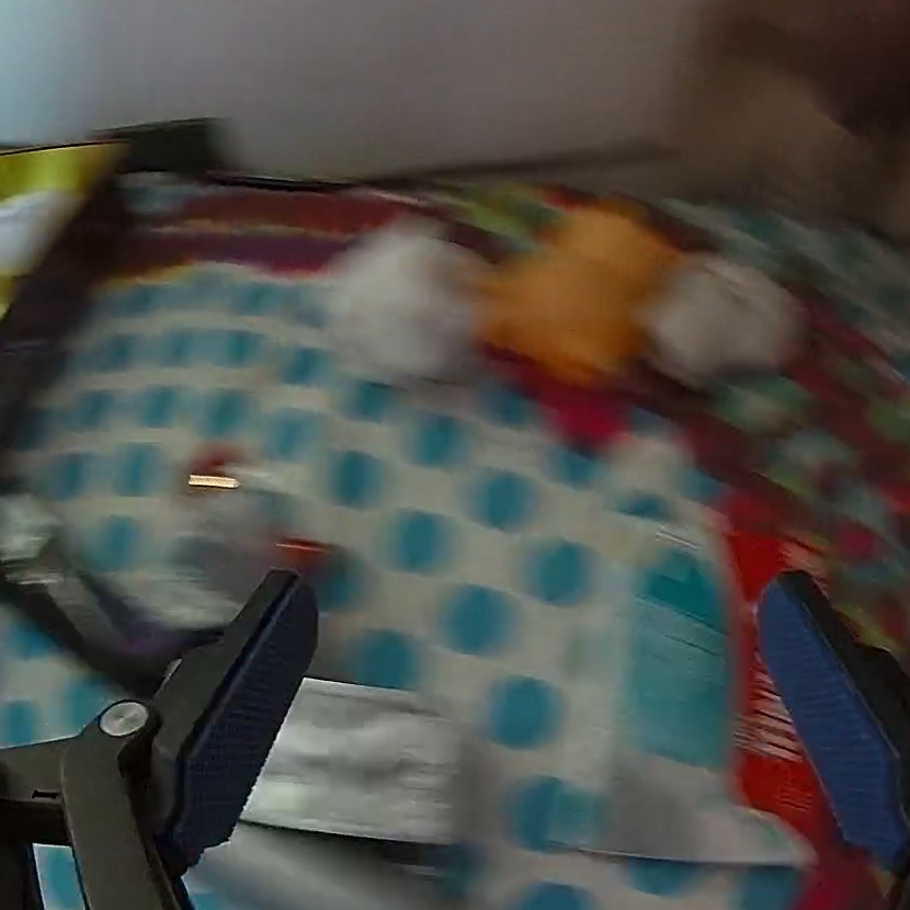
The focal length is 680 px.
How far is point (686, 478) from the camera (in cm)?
24.0
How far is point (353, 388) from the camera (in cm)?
26.5
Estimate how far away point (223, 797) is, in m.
0.07
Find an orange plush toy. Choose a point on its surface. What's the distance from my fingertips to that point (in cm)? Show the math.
Where the fingertips would meet: at (541, 584), depth ~ 12.9 cm
Orange plush toy: at (567, 305), depth ~ 24.5 cm
Ahead = object depth - fingertip depth = 24.5 - 12.9 = 11.6 cm
Right of the fingertips ~ 1.0 cm
Down from the fingertips ~ -7.1 cm
Distance = sqrt(ahead**2 + right**2 + down**2) = sqrt(11.6**2 + 1.0**2 + (-7.1)**2) = 13.6 cm
